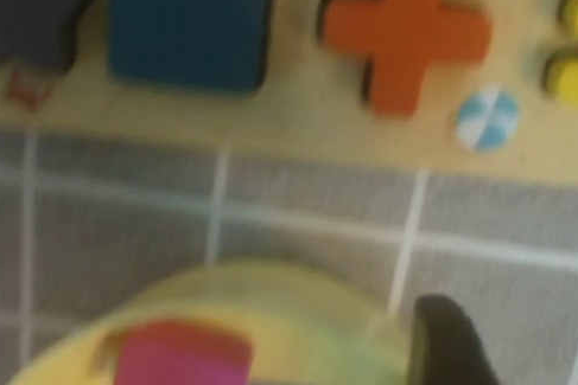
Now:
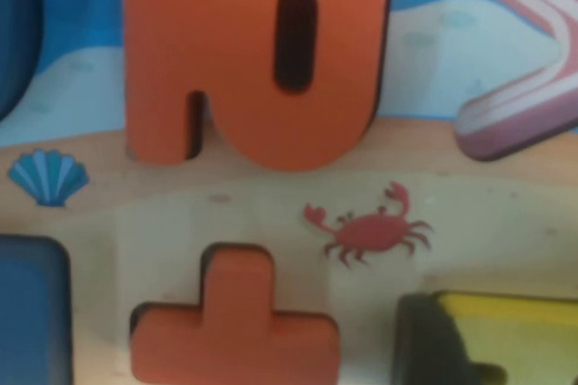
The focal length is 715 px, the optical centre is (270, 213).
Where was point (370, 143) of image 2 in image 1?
out of view
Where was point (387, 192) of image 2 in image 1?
out of view
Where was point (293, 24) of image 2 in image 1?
out of view
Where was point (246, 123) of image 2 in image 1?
out of view
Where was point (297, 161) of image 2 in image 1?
out of view
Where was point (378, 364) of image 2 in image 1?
[517, 49]
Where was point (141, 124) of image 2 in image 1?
out of view
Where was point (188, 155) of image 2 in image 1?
out of view
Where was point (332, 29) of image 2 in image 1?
out of view
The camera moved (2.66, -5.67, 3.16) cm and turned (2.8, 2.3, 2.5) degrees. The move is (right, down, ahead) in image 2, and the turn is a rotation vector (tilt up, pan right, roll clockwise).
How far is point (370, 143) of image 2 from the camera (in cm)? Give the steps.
Match in image 1: out of view, so can't triangulate
Depth by eye ≈ 11.4 cm
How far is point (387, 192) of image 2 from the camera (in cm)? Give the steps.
Match in image 1: out of view, so can't triangulate
Depth by eye ≈ 11.7 cm
